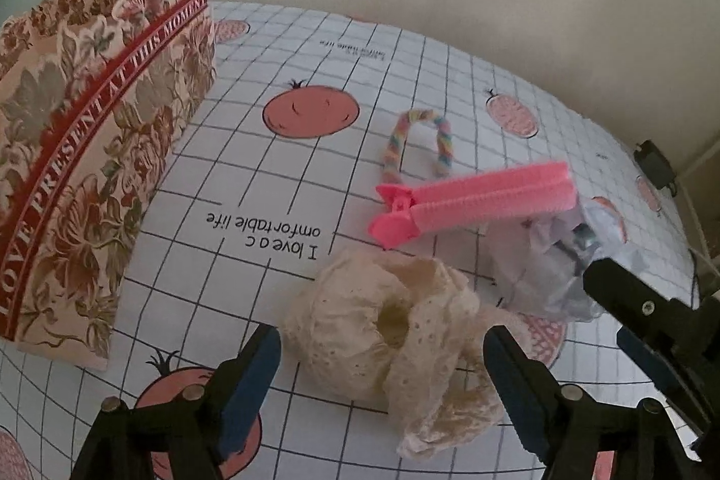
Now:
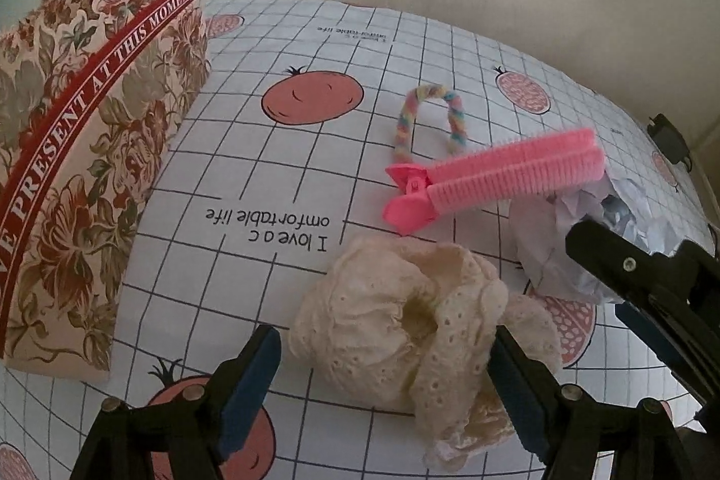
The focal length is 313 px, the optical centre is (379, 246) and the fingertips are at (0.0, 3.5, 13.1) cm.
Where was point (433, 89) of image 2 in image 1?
[425, 113]
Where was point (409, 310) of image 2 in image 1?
[387, 315]
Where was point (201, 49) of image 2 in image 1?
[208, 57]
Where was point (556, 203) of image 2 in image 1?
[531, 228]
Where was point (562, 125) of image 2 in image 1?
[548, 150]
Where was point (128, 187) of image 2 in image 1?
[135, 188]
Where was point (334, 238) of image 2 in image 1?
[323, 248]
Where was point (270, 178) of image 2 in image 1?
[268, 188]
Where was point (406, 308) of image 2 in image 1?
[383, 313]
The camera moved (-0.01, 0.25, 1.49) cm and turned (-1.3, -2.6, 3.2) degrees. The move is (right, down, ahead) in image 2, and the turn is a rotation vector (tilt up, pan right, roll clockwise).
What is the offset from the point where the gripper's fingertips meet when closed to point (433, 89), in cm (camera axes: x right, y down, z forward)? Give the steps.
In image 1: (425, 113)
Lens distortion: too large to triangulate
Depth by eye ≈ 16.9 cm
Right of the camera ≈ 3.3 cm
Down from the camera ≈ -9.4 cm
From the fingertips = (right, down, depth) - fingertips = (3.3, -9.4, 16.9) - (0.0, 3.5, 13.1) = (3.3, -12.9, 3.8) cm
Is that point where the fingertips would close? no
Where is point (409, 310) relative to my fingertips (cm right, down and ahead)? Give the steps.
In image 1: (387, 315)
Lens distortion: small
With the camera's turn undone = (387, 315) rotated by (1.3, 2.6, -3.2) degrees = (405, 307)
Shift in x = 405 - 409 = -4 px, too small to triangulate
Depth by eye ≈ 11.1 cm
Right of the camera = (x - centre x) × depth / focal length = (409 - 379) × 11.1 / 313 = 1.1 cm
Down from the camera = (y - centre y) × depth / focal length = (310 - 246) × 11.1 / 313 = 2.3 cm
From the fingertips = (right, down, depth) - fingertips = (1.1, 2.3, 11.1) - (0.0, 3.5, 13.1) = (1.1, -1.2, -2.0) cm
Is that point where the fingertips would close? maybe
